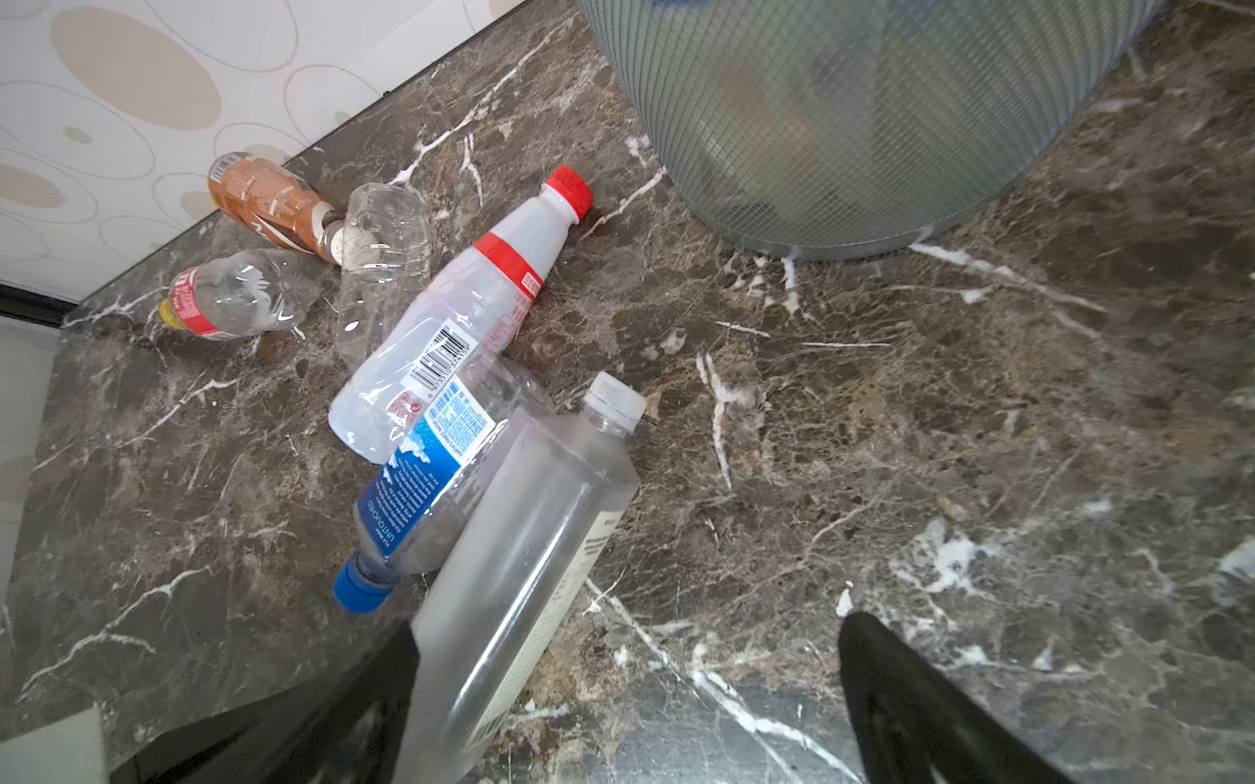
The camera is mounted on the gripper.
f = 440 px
Q1. in the image, relative to the red-capped bottle at pixel 476,299, is the yellow cap at pixel 169,315 left or right?
A. left
B. right
A1. A

Q2. choose left or right: which way must the brown bottle at pixel 265,196 move to be horizontally centred in the image?
A. left
B. right
A2. B

Q3. To get to the brown bottle at pixel 265,196, does the yellow cap at pixel 169,315 need to travel up or down in the frame?
A. down
B. up
A3. B

Q4. Is the yellow cap at pixel 169,315 farther from the camera than the red-capped bottle at pixel 476,299? Choose farther if so, closer if not.
A. closer
B. farther
A4. B

